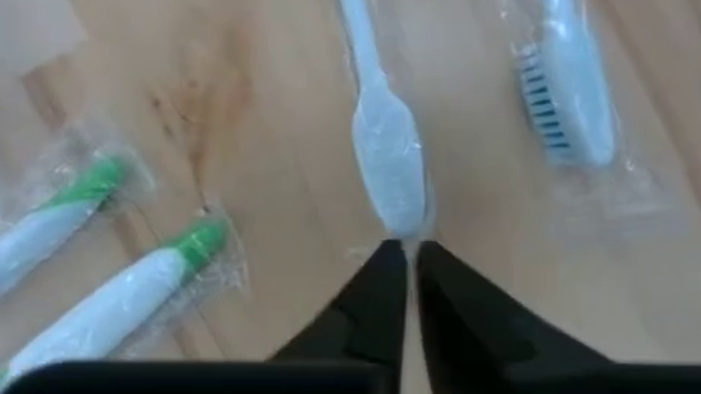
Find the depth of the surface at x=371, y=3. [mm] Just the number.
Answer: 117
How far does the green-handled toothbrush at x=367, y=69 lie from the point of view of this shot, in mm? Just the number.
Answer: 118
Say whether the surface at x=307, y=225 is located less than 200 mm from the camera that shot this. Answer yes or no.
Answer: Yes
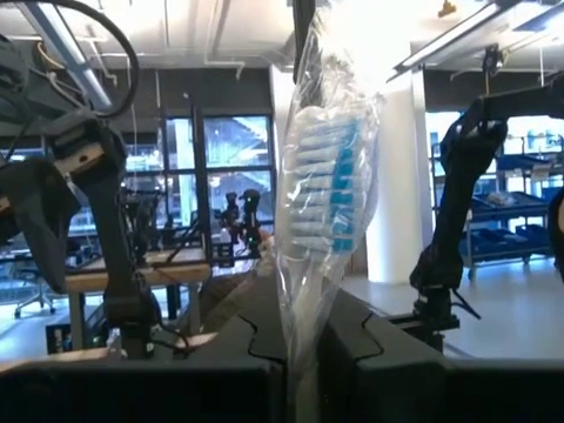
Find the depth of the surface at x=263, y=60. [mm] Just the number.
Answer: 4895
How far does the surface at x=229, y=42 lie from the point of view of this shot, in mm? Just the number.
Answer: 4382
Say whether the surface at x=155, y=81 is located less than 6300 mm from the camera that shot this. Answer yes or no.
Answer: Yes
